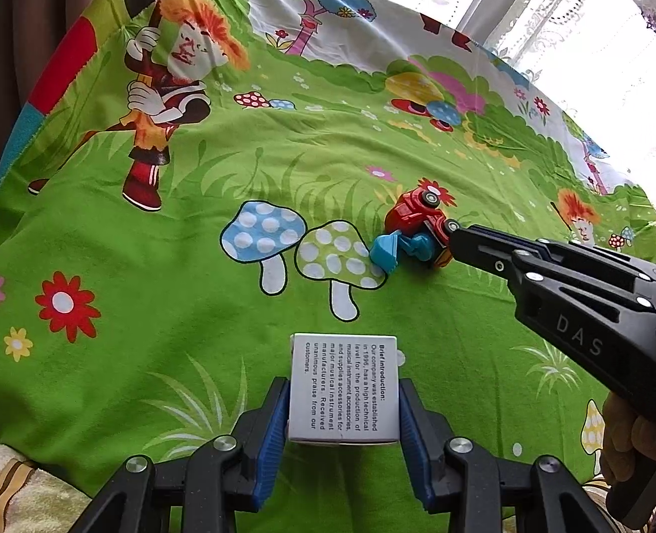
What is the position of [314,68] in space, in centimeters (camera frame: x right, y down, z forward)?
(-1.9, -24.6, 32.3)

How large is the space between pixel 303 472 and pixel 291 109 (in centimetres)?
29.1

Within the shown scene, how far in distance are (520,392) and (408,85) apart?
1.303 feet

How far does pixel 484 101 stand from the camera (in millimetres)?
401

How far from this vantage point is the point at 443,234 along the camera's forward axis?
0.608 feet

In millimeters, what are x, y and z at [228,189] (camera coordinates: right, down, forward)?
(-64, -51, 187)

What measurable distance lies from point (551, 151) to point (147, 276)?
0.60 m

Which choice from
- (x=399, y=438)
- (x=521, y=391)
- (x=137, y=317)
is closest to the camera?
(x=399, y=438)

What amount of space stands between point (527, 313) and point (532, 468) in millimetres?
52

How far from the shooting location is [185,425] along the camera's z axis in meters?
0.11

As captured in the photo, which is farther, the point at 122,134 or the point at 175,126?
the point at 175,126

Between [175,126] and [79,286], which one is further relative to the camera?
[175,126]

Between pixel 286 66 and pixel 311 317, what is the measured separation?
30.4cm

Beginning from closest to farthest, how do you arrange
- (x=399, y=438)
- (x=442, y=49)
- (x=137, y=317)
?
(x=399, y=438) → (x=137, y=317) → (x=442, y=49)

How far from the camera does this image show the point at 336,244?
0.19 meters

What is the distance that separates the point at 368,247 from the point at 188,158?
0.14m

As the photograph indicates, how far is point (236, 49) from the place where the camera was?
25.8cm

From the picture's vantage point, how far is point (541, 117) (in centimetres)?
42.7

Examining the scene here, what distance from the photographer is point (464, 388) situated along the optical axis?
16.3 cm

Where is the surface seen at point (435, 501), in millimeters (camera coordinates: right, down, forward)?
(26, 56, 56)

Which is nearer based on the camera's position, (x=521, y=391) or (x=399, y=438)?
(x=399, y=438)

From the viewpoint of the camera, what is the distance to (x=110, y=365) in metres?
0.10

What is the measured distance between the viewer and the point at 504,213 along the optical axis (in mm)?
294
